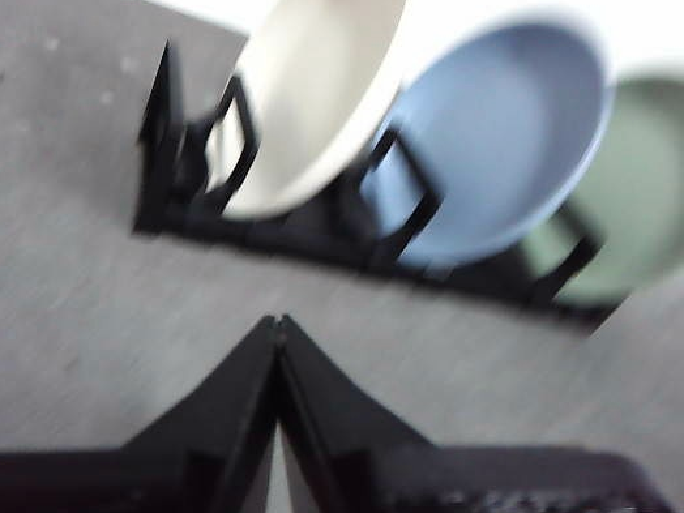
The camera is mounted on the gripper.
### Right or left: which way to slide the gripper toward the blue plate at (503, 141)?
Right.

### Approach-axis distance from fingertips to the rack at (279, 227), please.
Approximately 25 cm.

### How much farther forward along the tool axis is the blue plate at (503, 141) than the fingertips?
Approximately 33 cm.

